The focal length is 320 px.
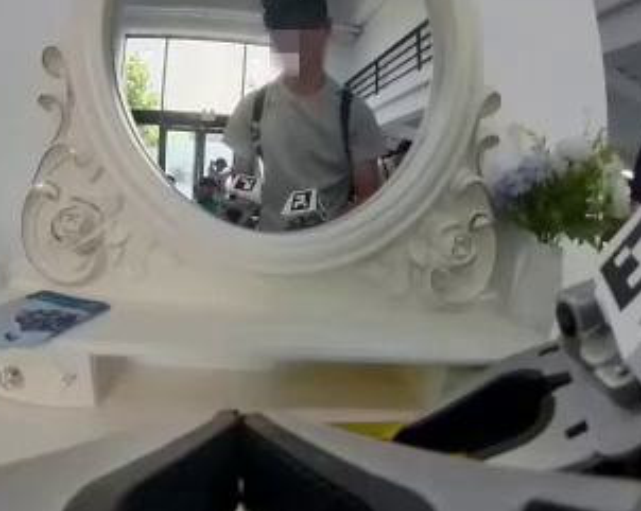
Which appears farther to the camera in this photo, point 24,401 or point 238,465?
point 24,401

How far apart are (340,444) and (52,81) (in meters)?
0.456

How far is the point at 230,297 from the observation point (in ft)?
1.288

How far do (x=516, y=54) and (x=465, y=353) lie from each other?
1.551 ft

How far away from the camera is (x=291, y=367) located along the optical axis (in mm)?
432

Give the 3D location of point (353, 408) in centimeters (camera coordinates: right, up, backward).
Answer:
(4.4, -18.0, -36.7)

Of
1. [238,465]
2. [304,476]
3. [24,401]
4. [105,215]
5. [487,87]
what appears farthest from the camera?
[487,87]

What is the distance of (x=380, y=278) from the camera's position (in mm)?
438

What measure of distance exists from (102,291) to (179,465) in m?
0.366

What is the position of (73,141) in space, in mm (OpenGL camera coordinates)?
(-287, 141, -297)

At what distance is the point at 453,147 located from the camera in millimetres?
418

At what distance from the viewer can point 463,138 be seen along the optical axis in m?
0.421

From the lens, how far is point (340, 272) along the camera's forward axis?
0.419 m

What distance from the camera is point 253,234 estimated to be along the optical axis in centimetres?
38.0

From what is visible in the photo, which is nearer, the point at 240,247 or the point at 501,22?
the point at 240,247

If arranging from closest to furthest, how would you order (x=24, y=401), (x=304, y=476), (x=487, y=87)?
(x=304, y=476)
(x=24, y=401)
(x=487, y=87)

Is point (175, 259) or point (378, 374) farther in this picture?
point (378, 374)

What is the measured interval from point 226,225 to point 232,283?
0.073 m

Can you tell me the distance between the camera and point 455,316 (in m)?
0.471

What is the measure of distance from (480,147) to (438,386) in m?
0.321

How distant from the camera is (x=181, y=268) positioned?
0.369 m

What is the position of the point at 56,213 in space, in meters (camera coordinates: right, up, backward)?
(-0.312, 0.053, -0.300)
